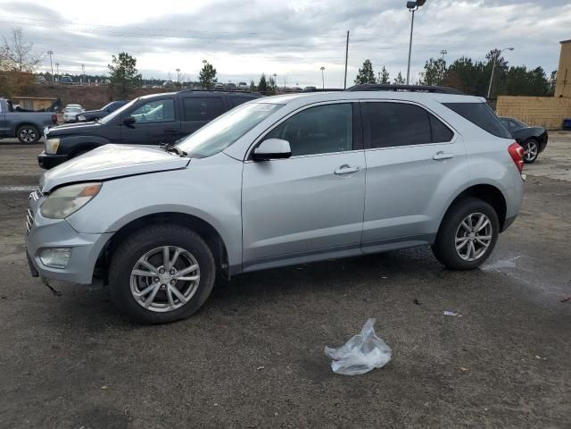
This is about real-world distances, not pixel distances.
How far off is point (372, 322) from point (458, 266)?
181cm

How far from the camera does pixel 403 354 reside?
3.34m

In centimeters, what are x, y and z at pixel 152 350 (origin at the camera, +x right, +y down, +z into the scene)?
(-94, 95, 335)

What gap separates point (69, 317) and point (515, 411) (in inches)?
129

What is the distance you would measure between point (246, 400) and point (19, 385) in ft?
4.60

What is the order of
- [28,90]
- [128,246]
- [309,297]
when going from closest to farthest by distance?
1. [128,246]
2. [309,297]
3. [28,90]

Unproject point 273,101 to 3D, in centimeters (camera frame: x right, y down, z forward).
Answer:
(-11, -105, 446)

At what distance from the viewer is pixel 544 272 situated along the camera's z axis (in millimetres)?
5141

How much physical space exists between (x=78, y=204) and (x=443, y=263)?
11.7 feet

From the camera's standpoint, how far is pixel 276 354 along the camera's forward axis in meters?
3.33

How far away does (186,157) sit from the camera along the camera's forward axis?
396 cm

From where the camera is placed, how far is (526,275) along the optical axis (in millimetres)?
5020

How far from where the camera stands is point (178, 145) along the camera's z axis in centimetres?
467

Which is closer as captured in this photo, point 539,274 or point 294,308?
point 294,308

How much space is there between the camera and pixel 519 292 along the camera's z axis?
454cm

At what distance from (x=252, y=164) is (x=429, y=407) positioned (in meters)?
2.17

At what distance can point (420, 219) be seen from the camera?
4.58m

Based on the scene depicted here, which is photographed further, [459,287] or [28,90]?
[28,90]

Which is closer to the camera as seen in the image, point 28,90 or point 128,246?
point 128,246

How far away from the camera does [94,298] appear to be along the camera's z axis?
4.21 metres

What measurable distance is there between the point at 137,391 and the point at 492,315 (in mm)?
2858

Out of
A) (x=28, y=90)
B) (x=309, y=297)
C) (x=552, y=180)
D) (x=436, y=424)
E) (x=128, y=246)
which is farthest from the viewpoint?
(x=28, y=90)

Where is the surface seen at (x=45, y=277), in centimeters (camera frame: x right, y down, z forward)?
(-179, 47, 355)
